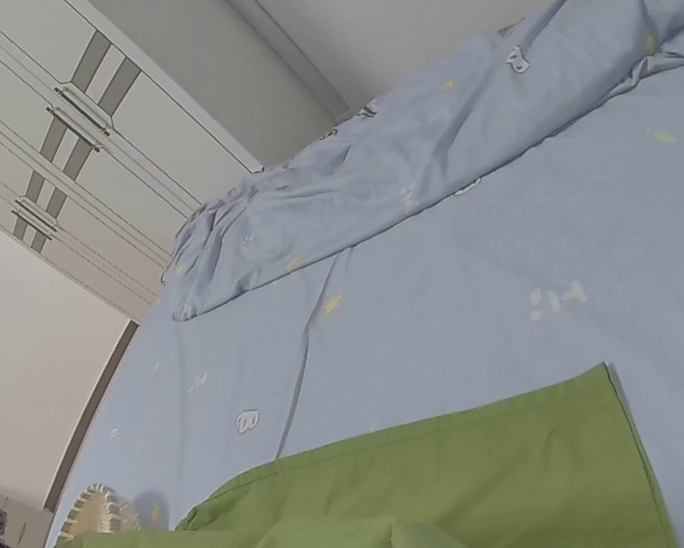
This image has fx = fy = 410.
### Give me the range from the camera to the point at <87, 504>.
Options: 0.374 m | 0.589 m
0.589 m

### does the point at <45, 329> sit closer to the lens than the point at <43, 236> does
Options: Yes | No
No

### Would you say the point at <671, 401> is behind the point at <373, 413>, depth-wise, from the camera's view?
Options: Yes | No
No

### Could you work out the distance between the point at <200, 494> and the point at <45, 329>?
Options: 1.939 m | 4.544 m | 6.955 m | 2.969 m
2.969 m

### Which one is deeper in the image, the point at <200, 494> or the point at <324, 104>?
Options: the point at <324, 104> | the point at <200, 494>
the point at <324, 104>

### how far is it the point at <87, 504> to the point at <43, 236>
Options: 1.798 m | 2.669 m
1.798 m

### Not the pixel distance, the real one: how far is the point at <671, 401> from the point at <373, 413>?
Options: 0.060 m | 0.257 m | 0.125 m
0.257 m

